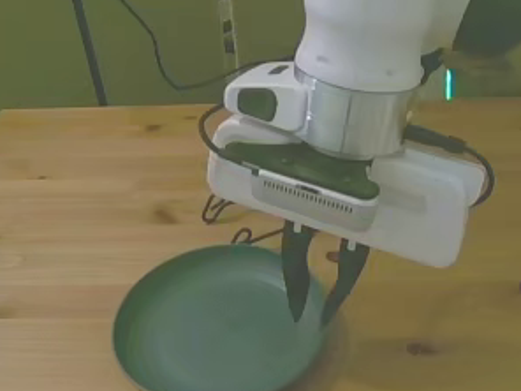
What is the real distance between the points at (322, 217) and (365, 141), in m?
0.08
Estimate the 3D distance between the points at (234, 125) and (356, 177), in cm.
9.5
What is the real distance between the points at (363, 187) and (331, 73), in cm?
9.4
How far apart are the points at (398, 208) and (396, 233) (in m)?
0.02
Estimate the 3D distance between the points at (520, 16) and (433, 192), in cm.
14.1
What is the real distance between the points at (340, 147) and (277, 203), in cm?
8.7
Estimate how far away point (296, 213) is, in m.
0.51
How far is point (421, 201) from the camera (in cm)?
47.1
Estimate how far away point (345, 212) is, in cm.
49.3
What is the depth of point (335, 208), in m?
0.49
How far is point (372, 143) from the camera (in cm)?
45.0
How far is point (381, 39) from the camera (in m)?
0.42
